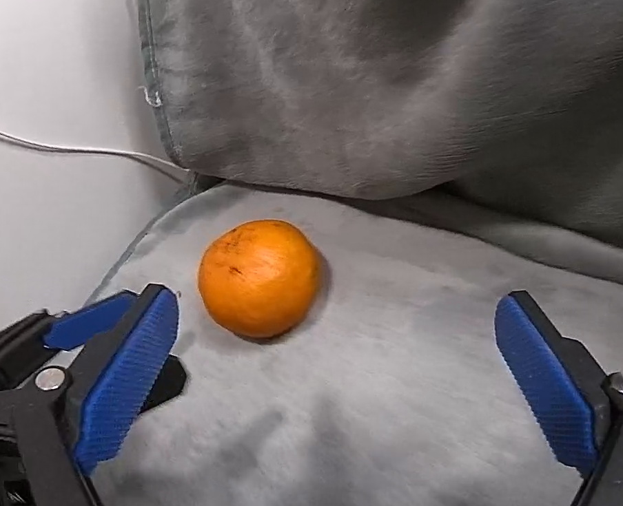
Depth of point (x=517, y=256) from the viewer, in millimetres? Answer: ~215 millimetres
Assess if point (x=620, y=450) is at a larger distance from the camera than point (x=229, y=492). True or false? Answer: false
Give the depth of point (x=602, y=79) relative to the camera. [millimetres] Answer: ~114 millimetres
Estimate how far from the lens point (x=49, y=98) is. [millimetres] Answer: ~269 millimetres
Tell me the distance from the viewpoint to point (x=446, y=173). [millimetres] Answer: ~205 millimetres
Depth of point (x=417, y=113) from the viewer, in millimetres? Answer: ~176 millimetres
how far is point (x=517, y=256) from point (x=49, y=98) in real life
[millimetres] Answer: ~344 millimetres
